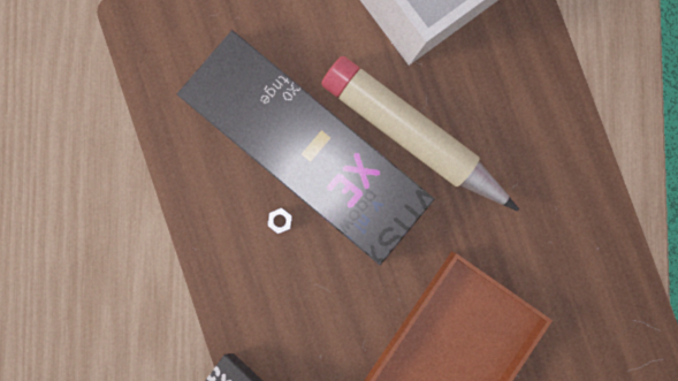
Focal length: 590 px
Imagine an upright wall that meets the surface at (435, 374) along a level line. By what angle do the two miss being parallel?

90 deg.

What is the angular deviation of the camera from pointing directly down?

2 deg.

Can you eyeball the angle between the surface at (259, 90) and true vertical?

90 deg.

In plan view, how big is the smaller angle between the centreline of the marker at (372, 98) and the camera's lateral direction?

37 deg.

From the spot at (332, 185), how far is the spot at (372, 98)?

0.04m.

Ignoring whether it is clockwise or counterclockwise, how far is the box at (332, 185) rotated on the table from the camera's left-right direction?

40 deg.

